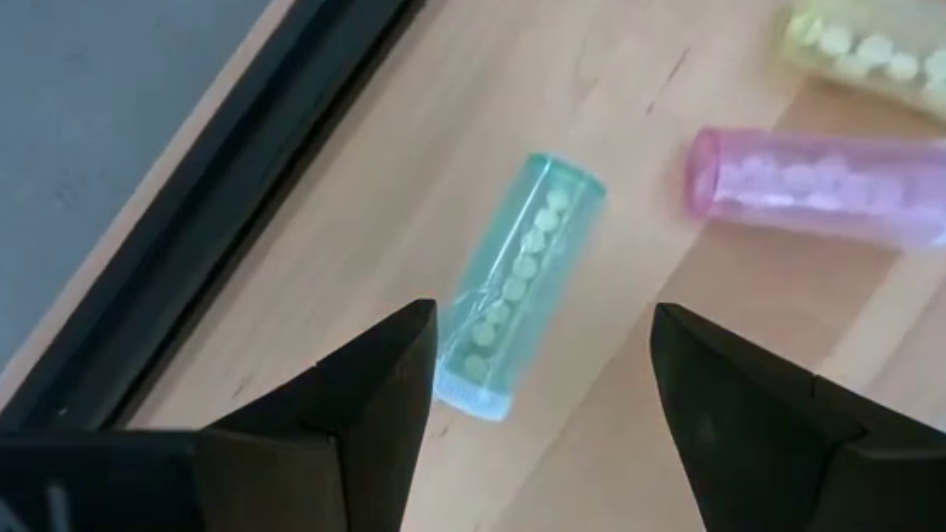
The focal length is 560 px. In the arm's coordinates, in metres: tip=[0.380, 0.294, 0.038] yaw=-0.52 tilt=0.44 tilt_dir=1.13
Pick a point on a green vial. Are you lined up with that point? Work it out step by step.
Green vial: pixel (517, 283)
Spot straight below the gripper: (540, 318)
Error right in the image ≈ -0.005 m
Error up in the image ≈ 0.010 m
Image right, in the arm's axes = (cos(yaw), sin(yaw)) = (cos(-0.52), sin(-0.52)) = (0.868, -0.497)
Image up, in the arm's axes = (-sin(yaw), cos(yaw)) = (0.497, 0.868)
Move = error right × image right + error up × image up = -0.005 × (0.868, -0.497) + 0.010 × (0.497, 0.868) = (0.001, 0.011) m
New position = tip + move = (0.380, 0.294) + (0.001, 0.011) = (0.381, 0.305) m
Distance to move = √(0.001² + 0.011²) = 0.011 m
Lined up (within 0.02 m)? 0.011 < 0.02, so yes
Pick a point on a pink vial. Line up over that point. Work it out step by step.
Pink vial: pixel (833, 190)
Spot straight below the gripper: (540, 318)
Error right in the image ≈ 0.071 m
Error up in the image ≈ 0.031 m
Image right, in the arm's axes = (cos(yaw), sin(yaw)) = (cos(-0.52), sin(-0.52)) = (0.868, -0.497)
Image up, in the arm's axes = (-sin(yaw), cos(yaw)) = (0.497, 0.868)
Move = error right × image right + error up × image up = 0.071 × (0.868, -0.497) + 0.031 × (0.497, 0.868) = (0.077, -0.008) m
New position = tip + move = (0.380, 0.294) + (0.077, -0.008) = (0.457, 0.286) m
Distance to move = √(0.077² + (-0.008)²) = 0.077 m
Lined up before moving (within 0.02 m)? 0.077 ≥ 0.02, so no
